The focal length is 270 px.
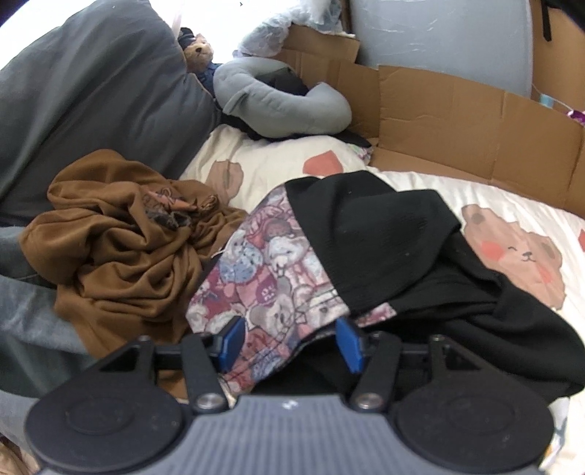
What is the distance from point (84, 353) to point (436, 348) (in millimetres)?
249

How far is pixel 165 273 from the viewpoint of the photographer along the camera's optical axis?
244mm

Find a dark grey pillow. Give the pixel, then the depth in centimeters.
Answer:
(91, 91), 25.1 centimeters

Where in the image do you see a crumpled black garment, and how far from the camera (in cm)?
(384, 238), 19.2 cm

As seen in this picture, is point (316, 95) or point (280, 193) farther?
point (316, 95)

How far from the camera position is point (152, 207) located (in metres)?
0.264

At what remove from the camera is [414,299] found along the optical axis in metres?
0.170

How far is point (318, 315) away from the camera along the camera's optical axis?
166 mm

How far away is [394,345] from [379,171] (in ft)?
1.479

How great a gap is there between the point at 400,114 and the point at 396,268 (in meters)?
0.516

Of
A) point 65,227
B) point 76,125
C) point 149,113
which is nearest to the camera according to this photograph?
point 65,227

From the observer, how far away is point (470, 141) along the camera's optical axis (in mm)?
466

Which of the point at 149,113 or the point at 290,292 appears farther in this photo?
the point at 149,113

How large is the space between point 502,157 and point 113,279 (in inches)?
28.09

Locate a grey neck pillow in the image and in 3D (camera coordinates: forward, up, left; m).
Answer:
[282,106], at (0.407, 0.249, 0.014)

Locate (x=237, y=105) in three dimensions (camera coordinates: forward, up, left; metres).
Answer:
(0.399, 0.250, 0.088)

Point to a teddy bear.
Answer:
(199,51)

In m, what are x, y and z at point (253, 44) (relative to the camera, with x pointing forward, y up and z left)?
(0.482, 0.485, 0.085)

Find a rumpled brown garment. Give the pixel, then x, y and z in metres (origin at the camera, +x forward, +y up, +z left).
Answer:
(121,238), at (0.211, 0.014, 0.154)

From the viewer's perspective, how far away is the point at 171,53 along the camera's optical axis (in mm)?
356

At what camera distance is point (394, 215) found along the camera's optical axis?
0.657ft

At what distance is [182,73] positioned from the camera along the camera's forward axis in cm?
39.1
